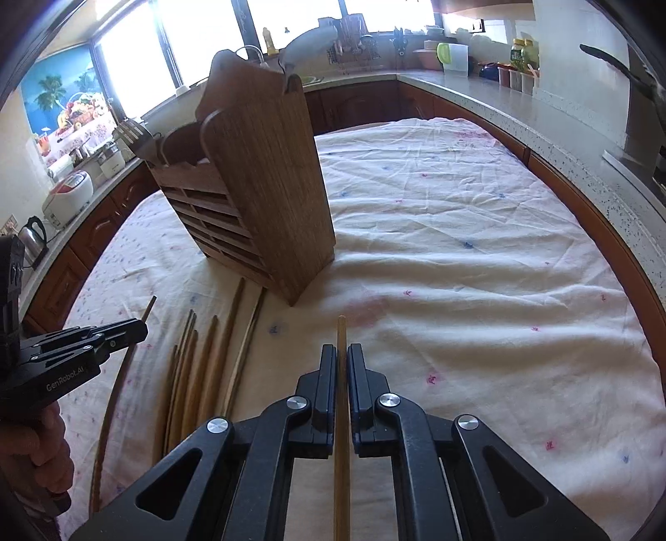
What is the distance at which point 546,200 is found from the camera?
20.8 cm

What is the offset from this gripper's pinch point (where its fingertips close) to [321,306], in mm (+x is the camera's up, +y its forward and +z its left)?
(22, 53, 13)

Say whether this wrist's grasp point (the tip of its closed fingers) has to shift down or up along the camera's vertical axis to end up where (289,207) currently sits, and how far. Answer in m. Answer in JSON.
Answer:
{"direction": "up", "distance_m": 0.085}

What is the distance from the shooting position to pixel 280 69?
11.0 centimetres

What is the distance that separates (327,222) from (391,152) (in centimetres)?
21.5

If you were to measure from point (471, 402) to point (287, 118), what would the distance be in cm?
18.8

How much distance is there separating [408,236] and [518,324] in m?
0.114

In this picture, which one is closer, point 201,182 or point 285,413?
point 285,413

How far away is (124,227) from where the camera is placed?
0.412m

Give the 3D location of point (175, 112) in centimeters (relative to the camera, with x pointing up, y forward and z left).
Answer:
(128.2, 127.9, 120.5)

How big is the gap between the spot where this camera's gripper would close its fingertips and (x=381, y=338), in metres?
0.038

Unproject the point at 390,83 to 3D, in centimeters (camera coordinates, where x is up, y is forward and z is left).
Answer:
(90.5, 86.6, -23.3)

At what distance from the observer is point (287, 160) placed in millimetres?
133

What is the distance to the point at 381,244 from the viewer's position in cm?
20.7

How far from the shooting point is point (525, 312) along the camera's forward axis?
141 mm

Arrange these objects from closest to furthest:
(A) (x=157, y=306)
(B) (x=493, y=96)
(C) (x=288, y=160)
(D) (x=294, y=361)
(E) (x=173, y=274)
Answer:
(C) (x=288, y=160) → (D) (x=294, y=361) → (A) (x=157, y=306) → (E) (x=173, y=274) → (B) (x=493, y=96)

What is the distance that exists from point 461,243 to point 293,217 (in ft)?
0.442

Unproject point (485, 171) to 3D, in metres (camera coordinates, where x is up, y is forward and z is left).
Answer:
(0.143, 0.259, -0.184)

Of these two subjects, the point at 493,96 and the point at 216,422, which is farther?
the point at 493,96

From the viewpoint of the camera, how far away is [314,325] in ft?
0.567

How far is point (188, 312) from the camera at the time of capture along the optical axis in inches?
8.01

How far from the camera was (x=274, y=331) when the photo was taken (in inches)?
6.92

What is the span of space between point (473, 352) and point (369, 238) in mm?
125

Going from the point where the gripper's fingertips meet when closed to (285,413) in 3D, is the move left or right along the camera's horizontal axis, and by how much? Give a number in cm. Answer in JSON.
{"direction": "left", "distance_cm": 1.7}

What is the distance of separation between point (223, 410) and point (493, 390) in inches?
6.52

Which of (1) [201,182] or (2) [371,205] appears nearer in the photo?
(1) [201,182]

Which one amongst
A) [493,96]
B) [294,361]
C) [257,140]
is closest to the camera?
[257,140]
